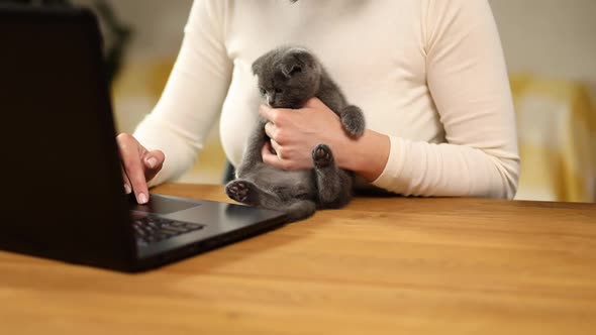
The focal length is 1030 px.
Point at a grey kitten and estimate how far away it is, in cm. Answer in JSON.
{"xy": [296, 186], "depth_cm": 125.0}
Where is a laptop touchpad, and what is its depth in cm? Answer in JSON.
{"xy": [161, 205], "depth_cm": 119.7}
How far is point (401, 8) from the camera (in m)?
1.397
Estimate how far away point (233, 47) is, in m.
1.508
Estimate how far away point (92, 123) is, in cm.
88.0
